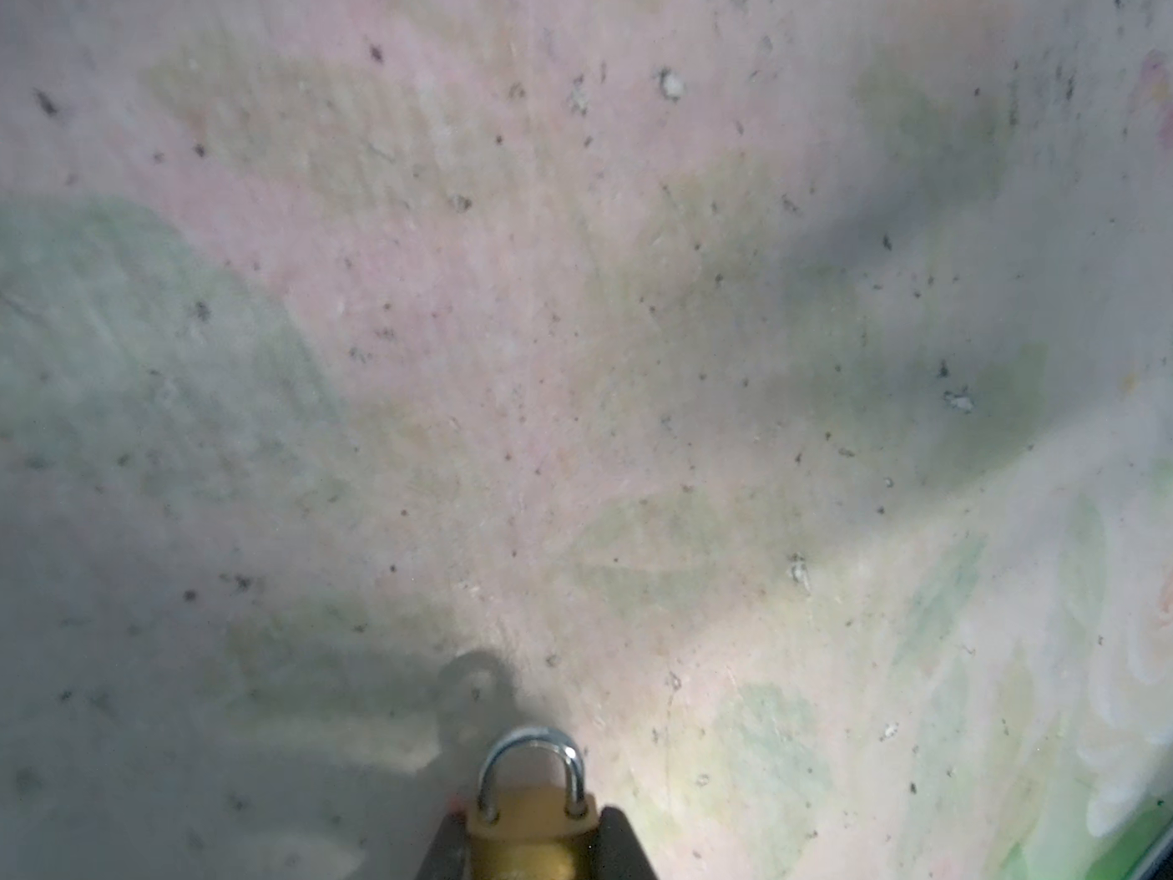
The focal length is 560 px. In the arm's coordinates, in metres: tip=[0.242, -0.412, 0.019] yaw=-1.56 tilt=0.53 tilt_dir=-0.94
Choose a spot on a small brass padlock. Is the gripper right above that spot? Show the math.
Small brass padlock: pixel (531, 870)
Spot straight below the gripper: (524, 837)
Offset right in the image ≈ -0.003 m
Offset up in the image ≈ 0.001 m
Image right, in the arm's axes = (cos(yaw), sin(yaw)) = (cos(-1.56), sin(-1.56)) = (0.011, -1.000)
Image up, in the arm's axes = (-sin(yaw), cos(yaw)) = (1.000, 0.011)
Move = offset right * image right + offset up * image up = -0.003 * (0.011, -1.000) + 0.001 * (1.000, 0.011) = (0.001, 0.003) m
Goal = tip + move = (0.242, -0.412) + (0.001, 0.003) = (0.243, -0.409) m
Distance to move = sqrt(0.001^2 + 0.003^2) = 0.003 m
Lined up (within 0.02 m)? 0.003 < 0.02, so yes
